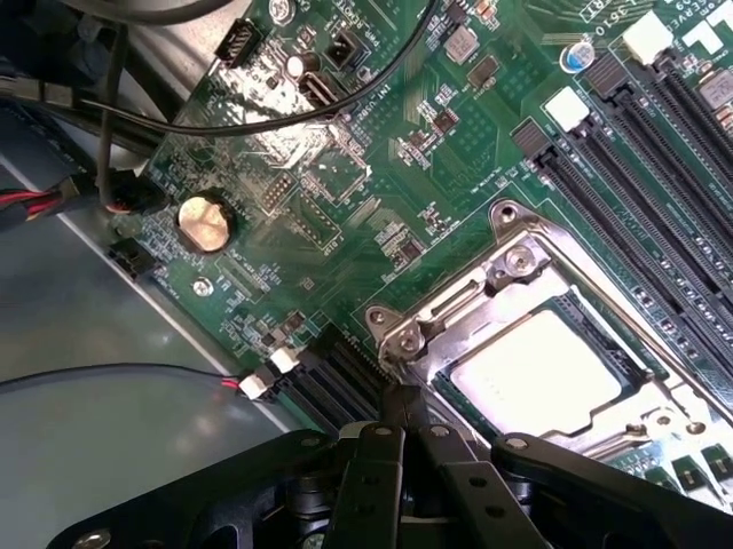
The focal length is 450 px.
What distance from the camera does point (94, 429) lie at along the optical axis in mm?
137

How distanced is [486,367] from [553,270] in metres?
0.040

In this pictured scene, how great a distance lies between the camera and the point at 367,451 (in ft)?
0.330

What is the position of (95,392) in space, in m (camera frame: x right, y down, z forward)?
(-0.087, 0.037, 0.144)

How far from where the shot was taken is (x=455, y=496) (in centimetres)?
8.1

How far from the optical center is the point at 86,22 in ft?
0.520

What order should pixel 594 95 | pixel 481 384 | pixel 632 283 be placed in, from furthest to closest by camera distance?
1. pixel 481 384
2. pixel 632 283
3. pixel 594 95

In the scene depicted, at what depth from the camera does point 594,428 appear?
0.488 feet

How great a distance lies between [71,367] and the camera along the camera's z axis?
0.140 m

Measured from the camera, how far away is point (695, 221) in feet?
0.397

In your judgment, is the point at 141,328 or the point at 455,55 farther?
the point at 141,328

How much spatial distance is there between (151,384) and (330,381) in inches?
2.52

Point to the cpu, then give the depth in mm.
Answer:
[540,372], 146 mm

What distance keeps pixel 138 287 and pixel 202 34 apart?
97mm

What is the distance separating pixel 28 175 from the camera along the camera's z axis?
172 mm

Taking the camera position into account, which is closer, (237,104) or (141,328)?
(237,104)

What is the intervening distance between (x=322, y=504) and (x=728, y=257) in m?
0.125

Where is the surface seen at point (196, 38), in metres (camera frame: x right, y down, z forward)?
(-0.058, -0.083, 0.154)
